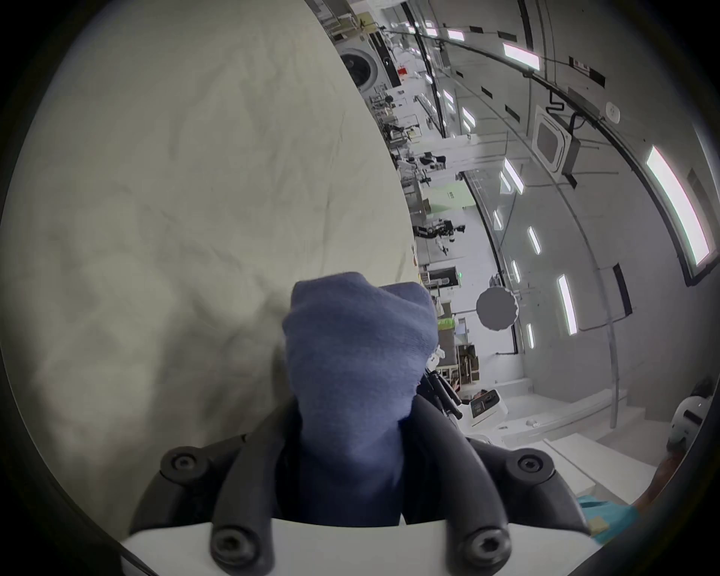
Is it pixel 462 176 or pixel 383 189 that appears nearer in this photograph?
pixel 383 189

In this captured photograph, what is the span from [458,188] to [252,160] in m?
6.481

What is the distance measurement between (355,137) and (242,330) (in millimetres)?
442

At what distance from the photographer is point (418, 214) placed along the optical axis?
17.731 ft

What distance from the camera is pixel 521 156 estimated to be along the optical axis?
521.8 centimetres

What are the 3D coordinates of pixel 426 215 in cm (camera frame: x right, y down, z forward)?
(176.8, -194.6, 528.1)

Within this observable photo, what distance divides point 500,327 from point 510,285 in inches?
242.42

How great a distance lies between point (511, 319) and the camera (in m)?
3.003

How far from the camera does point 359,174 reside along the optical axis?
1.153ft

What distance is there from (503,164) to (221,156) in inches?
351.29

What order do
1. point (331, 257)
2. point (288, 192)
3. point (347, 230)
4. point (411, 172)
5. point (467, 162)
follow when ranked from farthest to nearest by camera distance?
point (467, 162)
point (411, 172)
point (347, 230)
point (331, 257)
point (288, 192)

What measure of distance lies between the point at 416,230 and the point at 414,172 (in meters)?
1.635

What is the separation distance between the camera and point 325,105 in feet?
0.810

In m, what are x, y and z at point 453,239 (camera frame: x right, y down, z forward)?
(2.066, -1.094, 4.382)

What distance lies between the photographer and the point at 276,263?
0.140 m

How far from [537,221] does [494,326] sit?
586.8 centimetres

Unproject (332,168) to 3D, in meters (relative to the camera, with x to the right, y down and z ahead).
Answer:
(-0.036, -0.155, 0.244)

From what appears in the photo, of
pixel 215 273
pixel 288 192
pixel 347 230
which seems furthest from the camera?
pixel 347 230

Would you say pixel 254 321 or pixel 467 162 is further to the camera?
pixel 467 162

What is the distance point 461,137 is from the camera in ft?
18.324

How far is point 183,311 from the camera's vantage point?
76 mm

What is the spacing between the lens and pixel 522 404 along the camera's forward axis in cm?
561.7

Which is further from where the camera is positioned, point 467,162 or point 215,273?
point 467,162
